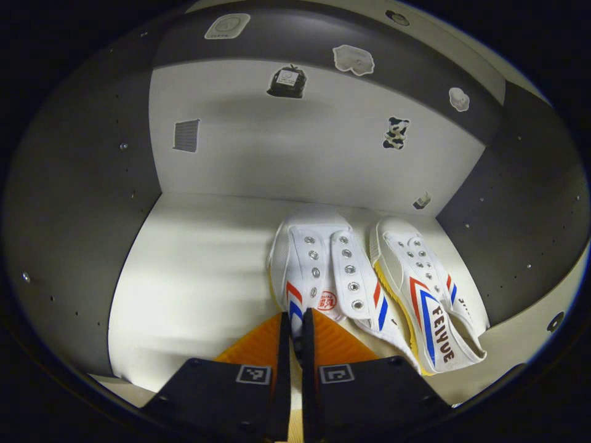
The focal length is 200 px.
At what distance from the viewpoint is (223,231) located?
0.204 meters

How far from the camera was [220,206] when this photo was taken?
23.2 centimetres

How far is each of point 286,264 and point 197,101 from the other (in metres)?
0.206

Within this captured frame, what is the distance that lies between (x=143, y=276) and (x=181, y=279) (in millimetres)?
42

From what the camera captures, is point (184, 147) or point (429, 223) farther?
point (429, 223)

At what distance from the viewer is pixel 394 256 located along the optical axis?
186mm

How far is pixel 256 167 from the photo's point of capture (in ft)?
0.734

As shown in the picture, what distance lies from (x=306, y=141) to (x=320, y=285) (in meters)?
0.170

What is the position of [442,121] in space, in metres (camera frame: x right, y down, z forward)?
(0.203, -0.157, 0.179)

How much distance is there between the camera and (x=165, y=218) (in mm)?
197

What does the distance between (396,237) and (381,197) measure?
0.095 metres

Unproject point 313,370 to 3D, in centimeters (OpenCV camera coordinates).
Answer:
(0.8, 7.8, 6.5)

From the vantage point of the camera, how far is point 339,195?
27.1cm

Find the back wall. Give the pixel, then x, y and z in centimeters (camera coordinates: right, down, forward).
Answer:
[301, 154], at (0.7, -8.9, 21.7)

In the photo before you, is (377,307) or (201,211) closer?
(377,307)

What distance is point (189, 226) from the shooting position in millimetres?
198

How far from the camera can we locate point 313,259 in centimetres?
16.7

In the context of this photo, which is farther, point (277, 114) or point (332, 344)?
point (277, 114)
